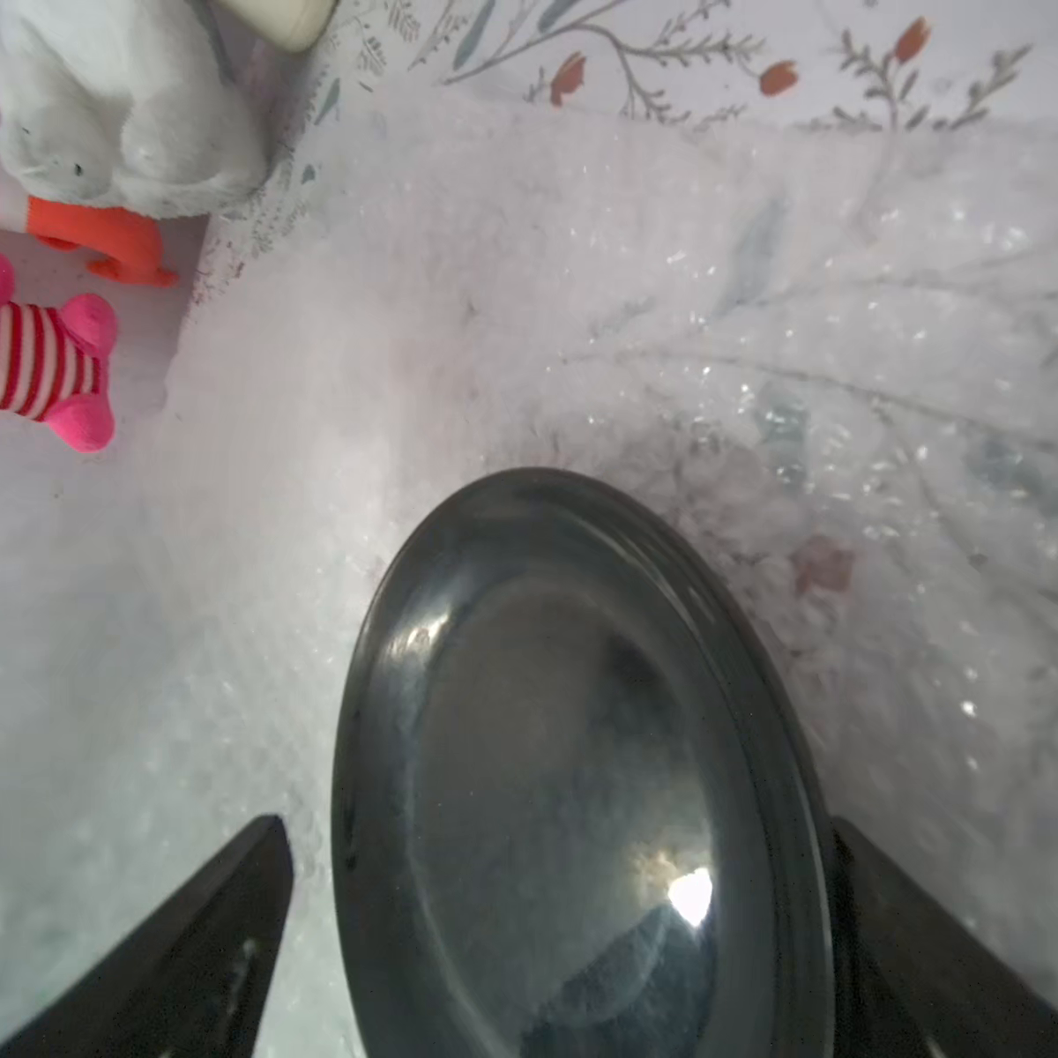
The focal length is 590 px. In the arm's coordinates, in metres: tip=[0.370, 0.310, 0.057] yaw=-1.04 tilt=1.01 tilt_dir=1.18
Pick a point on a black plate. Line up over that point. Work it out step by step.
Black plate: pixel (584, 839)
Where the gripper would land: (650, 832)
Offset right in the image ≈ -0.017 m
Offset up in the image ≈ -0.004 m
Image right, in the arm's axes = (cos(yaw), sin(yaw)) = (cos(-1.04), sin(-1.04)) = (0.506, -0.862)
Image up, in the arm's axes = (-sin(yaw), cos(yaw)) = (0.862, 0.506)
Move = offset right * image right + offset up * image up = -0.017 * (0.506, -0.862) + (-0.004) * (0.862, 0.506) = (-0.012, 0.013) m
Goal = tip + move = (0.370, 0.310) + (-0.012, 0.013) = (0.358, 0.323) m
Length of the move = sqrt((-0.012)^2 + 0.013^2) = 0.018 m
Lined up to begin with (within 0.02 m)? 0.018 < 0.02, so yes
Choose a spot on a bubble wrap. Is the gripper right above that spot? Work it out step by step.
Bubble wrap: pixel (994, 383)
Where the gripper would land: (650, 832)
Offset right in the image ≈ 0.063 m
Offset up in the image ≈ 0.071 m
Image right, in the arm's axes = (cos(yaw), sin(yaw)) = (cos(-1.04), sin(-1.04)) = (0.506, -0.862)
Image up, in the arm's axes = (-sin(yaw), cos(yaw)) = (0.862, 0.506)
Move = offset right * image right + offset up * image up = 0.063 * (0.506, -0.862) + 0.071 * (0.862, 0.506) = (0.093, -0.018) m
Goal = tip + move = (0.370, 0.310) + (0.093, -0.018) = (0.463, 0.292) m
Length of the move = sqrt(0.093^2 + (-0.018)^2) = 0.095 m
Lined up (within 0.02 m)? 0.095 >= 0.02, so no
